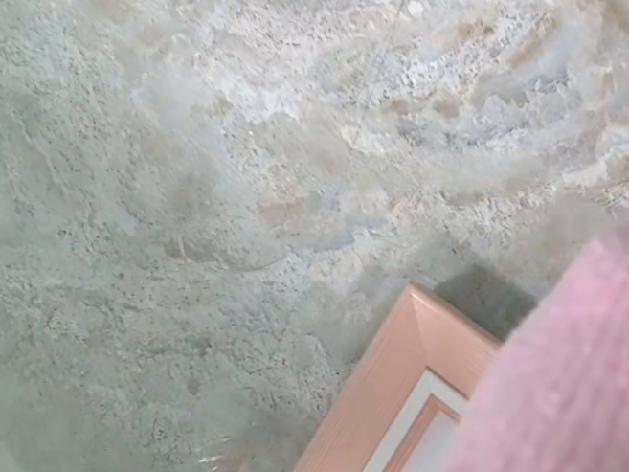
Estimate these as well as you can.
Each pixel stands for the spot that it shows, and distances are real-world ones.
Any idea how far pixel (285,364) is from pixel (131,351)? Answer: 5.8 cm
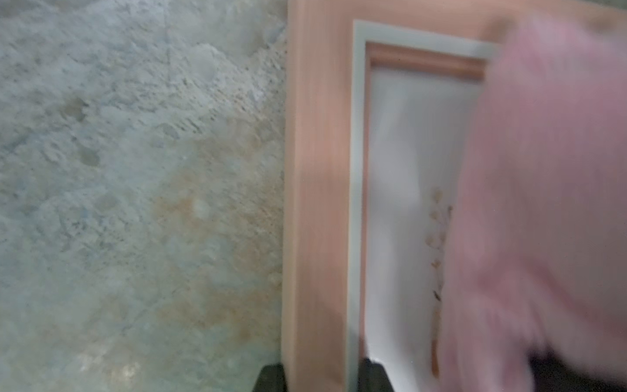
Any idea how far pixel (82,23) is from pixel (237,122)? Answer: 5.0 cm
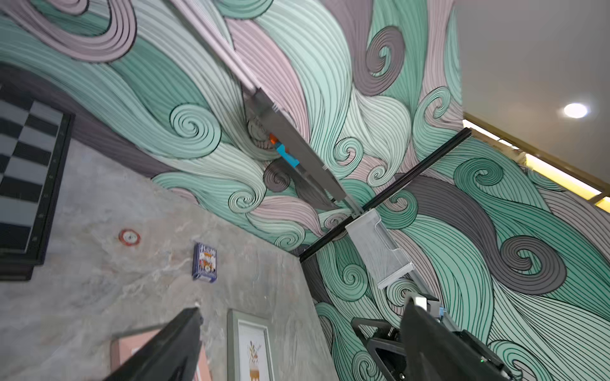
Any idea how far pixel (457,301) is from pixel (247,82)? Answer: 87.6 cm
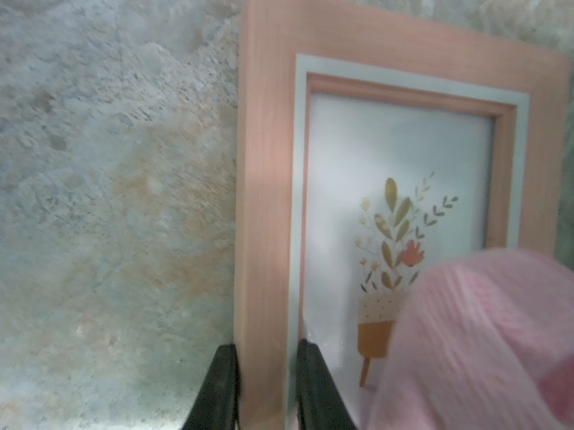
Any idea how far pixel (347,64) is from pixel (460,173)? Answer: 7.0 cm
